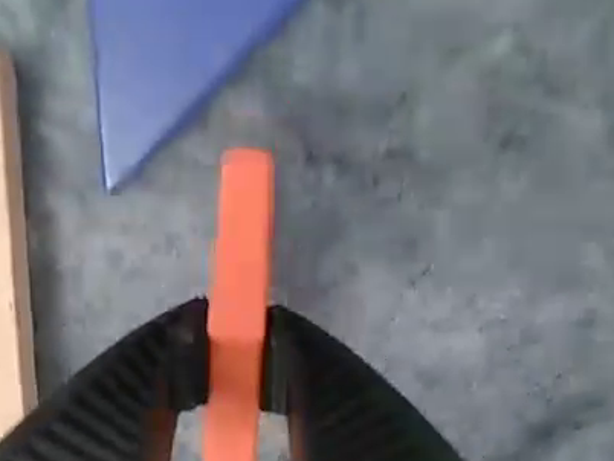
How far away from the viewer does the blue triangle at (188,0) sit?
12.1 centimetres.
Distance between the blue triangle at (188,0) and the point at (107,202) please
4.5 centimetres.
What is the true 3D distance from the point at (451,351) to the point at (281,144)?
6.0 centimetres.
